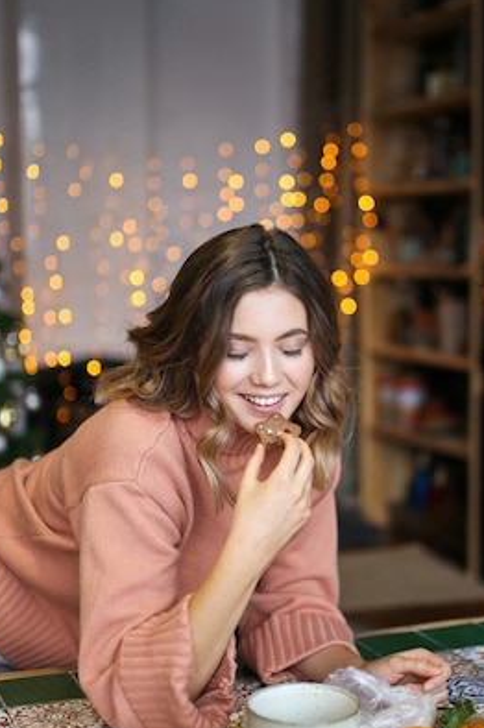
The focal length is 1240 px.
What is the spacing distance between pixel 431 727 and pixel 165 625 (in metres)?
0.31

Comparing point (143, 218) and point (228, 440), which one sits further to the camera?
point (143, 218)

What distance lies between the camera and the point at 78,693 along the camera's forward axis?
1.53 meters

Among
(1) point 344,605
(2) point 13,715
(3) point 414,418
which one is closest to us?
(2) point 13,715

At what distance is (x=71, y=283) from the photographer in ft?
17.8

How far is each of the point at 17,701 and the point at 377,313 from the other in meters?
4.00

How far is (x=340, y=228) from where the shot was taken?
17.4 feet

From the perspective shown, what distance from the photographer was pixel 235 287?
1551 mm

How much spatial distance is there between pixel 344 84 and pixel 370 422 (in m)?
1.46

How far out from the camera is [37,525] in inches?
70.0

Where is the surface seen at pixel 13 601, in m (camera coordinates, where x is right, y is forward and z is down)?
(-0.34, 1.83, 0.35)

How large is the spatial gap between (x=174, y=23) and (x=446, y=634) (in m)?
4.43

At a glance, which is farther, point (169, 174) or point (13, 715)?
point (169, 174)

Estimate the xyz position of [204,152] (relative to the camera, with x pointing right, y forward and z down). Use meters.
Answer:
(-0.18, 5.76, -0.98)

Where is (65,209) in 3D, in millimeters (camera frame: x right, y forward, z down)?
(-764, 5366, -668)

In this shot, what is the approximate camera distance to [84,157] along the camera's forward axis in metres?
5.41

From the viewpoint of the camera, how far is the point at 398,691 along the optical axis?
1377 mm

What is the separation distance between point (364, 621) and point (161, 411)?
8.18ft

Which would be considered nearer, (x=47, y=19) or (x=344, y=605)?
(x=344, y=605)

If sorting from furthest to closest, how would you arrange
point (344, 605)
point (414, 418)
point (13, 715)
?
1. point (414, 418)
2. point (344, 605)
3. point (13, 715)

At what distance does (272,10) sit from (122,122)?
3.25ft

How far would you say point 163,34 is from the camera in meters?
5.66

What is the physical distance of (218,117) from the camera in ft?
19.0
